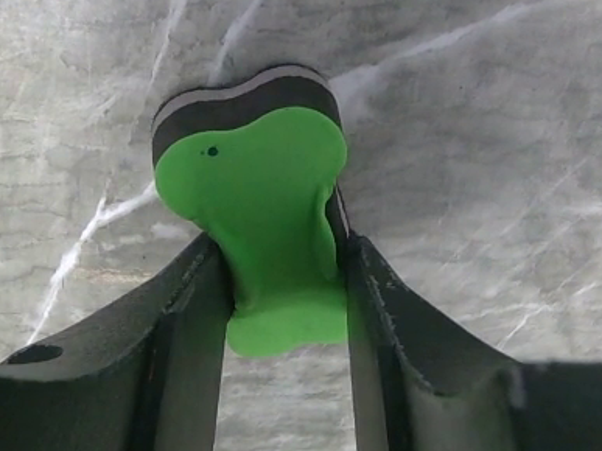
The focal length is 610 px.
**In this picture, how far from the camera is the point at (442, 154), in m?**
about 0.14 m

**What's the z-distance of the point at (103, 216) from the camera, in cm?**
about 15 cm

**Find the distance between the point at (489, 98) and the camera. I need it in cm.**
about 13 cm

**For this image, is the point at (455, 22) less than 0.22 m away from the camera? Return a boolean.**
true

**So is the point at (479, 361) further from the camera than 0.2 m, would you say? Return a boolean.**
false

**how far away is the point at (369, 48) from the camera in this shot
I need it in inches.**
about 5 in

